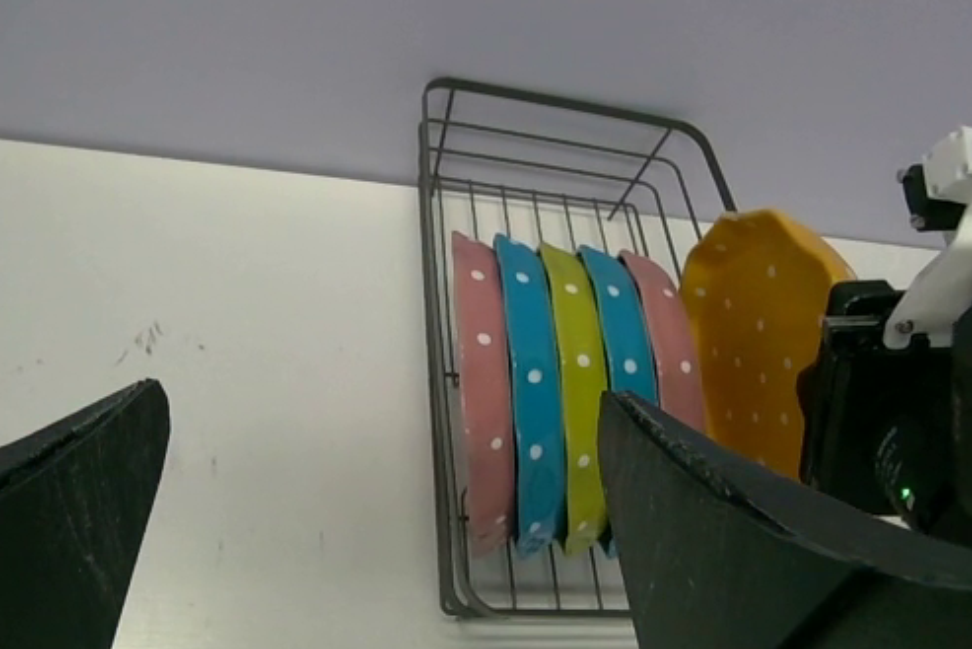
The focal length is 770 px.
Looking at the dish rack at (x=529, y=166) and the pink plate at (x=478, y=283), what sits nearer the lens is the pink plate.
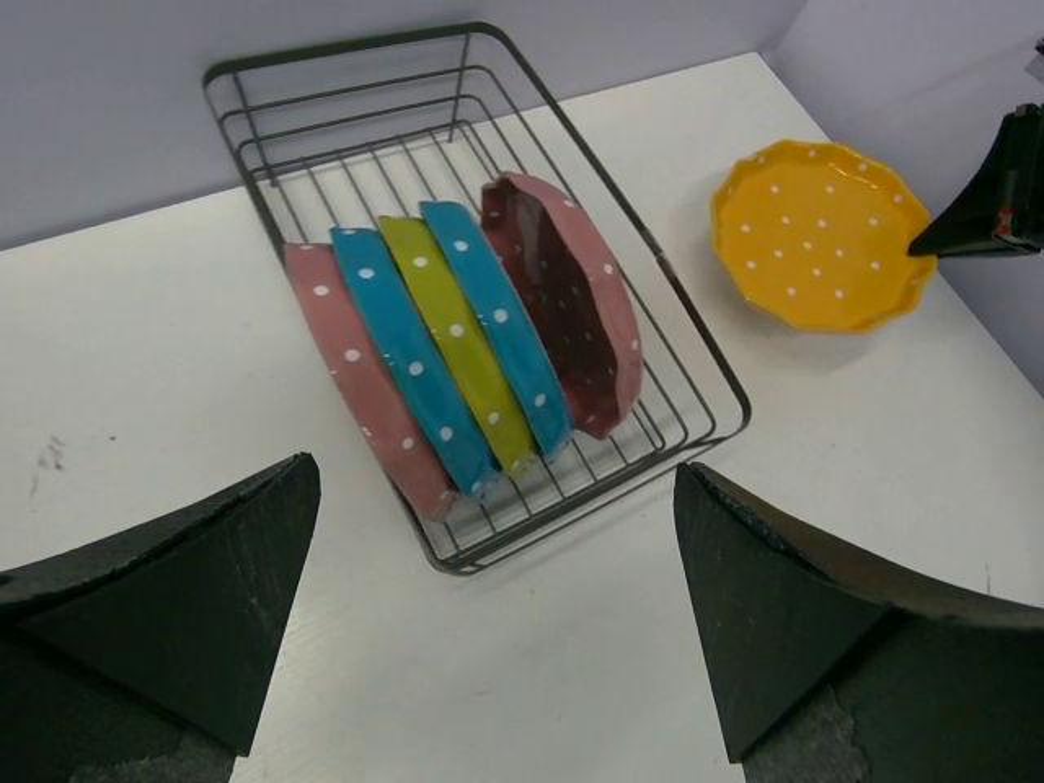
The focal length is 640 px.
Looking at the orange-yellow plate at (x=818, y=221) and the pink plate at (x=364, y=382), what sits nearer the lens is the pink plate.
